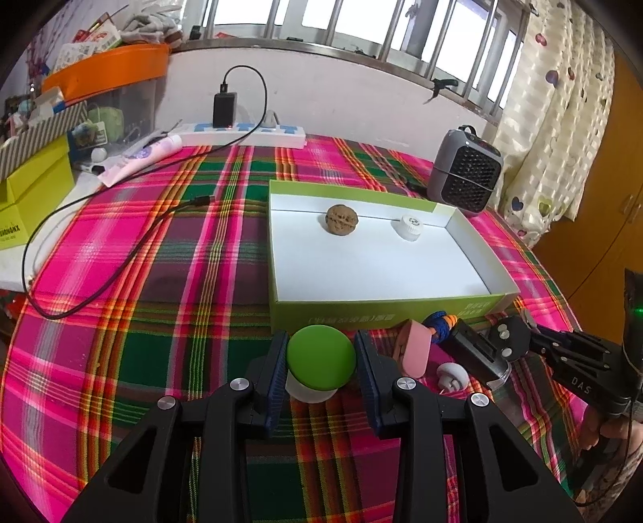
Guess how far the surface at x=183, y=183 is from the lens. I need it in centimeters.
Around 25.7 cm.
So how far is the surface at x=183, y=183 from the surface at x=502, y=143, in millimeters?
Around 829 mm.
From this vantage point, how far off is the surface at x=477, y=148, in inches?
About 10.8 in.
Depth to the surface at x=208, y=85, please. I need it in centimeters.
40.0 cm or so.
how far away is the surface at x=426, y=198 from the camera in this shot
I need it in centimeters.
Looks like 36.0 cm.
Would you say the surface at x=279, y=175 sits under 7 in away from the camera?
No.
